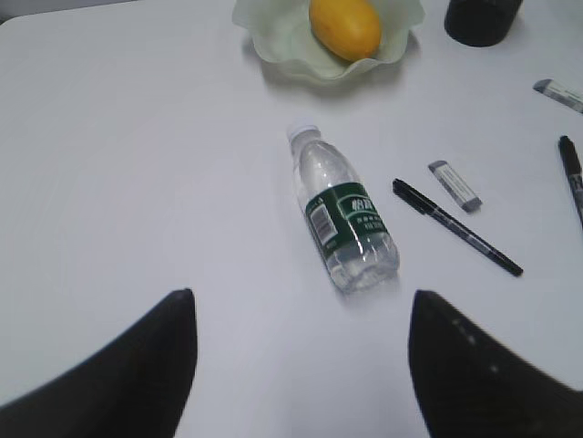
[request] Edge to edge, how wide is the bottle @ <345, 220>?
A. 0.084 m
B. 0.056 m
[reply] B. 0.056 m
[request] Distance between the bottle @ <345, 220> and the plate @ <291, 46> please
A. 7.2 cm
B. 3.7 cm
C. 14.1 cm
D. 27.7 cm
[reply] D. 27.7 cm
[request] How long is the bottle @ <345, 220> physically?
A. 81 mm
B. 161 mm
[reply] B. 161 mm
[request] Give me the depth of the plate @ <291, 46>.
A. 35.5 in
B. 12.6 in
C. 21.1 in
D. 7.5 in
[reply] C. 21.1 in
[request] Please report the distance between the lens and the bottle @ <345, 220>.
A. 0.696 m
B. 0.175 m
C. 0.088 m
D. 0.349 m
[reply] D. 0.349 m
